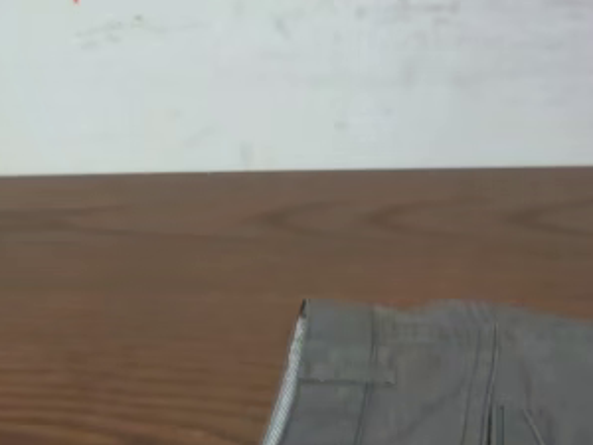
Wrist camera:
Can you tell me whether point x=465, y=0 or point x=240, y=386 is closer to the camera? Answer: point x=240, y=386
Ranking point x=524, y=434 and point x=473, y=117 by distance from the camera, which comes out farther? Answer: point x=473, y=117
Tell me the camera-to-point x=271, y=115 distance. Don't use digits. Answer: fifty-seven centimetres
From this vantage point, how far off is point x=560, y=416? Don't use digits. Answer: thirty-three centimetres
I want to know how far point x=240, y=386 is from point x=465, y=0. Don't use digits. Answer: thirty-six centimetres
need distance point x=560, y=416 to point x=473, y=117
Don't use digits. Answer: thirty-one centimetres
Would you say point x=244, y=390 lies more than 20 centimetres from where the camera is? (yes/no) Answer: yes
